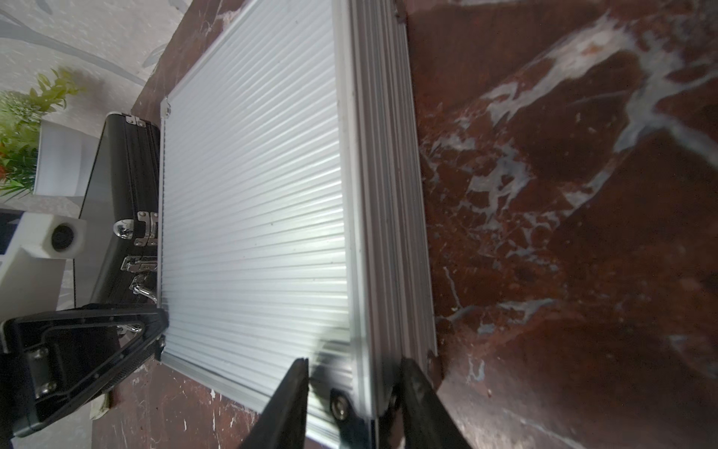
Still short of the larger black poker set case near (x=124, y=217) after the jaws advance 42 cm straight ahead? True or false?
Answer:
False.
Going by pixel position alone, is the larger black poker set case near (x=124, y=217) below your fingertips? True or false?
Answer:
False.
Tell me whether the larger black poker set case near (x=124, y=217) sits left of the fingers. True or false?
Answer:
True.
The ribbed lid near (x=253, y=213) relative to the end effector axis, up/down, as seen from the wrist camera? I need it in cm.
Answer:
3.3 up
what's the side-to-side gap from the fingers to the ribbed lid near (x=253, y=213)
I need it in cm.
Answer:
5.3 to the left
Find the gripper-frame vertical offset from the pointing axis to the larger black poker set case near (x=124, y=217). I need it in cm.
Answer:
3.1 down
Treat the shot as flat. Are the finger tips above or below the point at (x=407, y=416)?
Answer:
Above.
